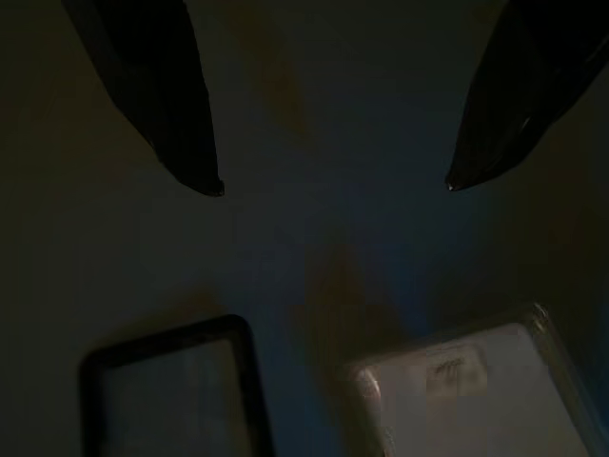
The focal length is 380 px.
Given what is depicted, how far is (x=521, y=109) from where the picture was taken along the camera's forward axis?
76 mm

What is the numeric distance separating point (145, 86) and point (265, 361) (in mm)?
114

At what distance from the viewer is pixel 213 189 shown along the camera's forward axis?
9.8 centimetres

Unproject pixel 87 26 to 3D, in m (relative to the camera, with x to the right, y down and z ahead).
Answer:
(-0.035, -0.033, 0.060)

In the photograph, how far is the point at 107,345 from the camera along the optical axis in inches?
6.05

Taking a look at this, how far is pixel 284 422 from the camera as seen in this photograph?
14.2 cm

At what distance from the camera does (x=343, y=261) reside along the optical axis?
16.0 cm

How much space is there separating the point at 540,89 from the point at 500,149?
1.7 centimetres

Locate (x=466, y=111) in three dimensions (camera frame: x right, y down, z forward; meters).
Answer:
(0.042, -0.032, 0.096)

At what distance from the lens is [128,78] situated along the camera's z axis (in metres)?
0.066

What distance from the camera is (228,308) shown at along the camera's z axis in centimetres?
15.6

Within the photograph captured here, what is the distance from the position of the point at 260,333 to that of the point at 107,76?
0.368 feet

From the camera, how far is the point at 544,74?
6.9cm

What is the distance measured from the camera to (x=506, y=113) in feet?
0.265

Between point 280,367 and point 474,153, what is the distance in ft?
0.345

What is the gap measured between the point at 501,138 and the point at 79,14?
8.4cm

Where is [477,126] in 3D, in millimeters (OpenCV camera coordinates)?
(42, -27, 92)
